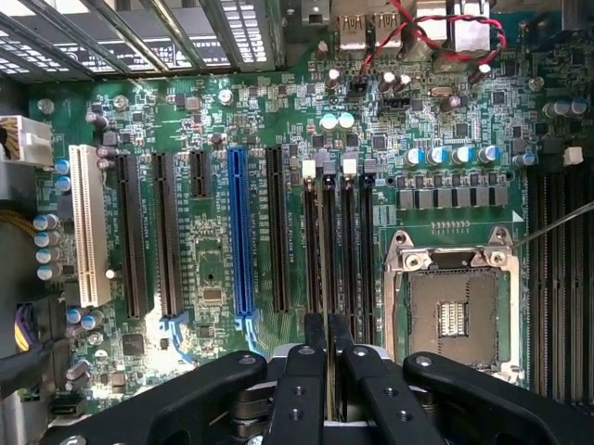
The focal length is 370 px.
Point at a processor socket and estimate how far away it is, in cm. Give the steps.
Pixel: (455, 311)
Endpoints: (383, 309), (519, 304)
Apparent size = √((519 − 383)² + (309 − 304)²) = 136 px
Physical size ≈ 7.8 cm
Distance from the camera = focal length × physical size / apparent size = 370 × 7.8 / 136 = 21.2 cm
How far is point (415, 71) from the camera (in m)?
0.199
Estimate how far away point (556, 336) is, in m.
0.203
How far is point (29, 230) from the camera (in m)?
0.200
